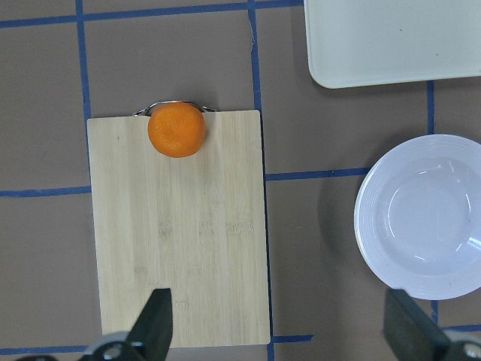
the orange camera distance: 43 cm.
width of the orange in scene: 7 cm.
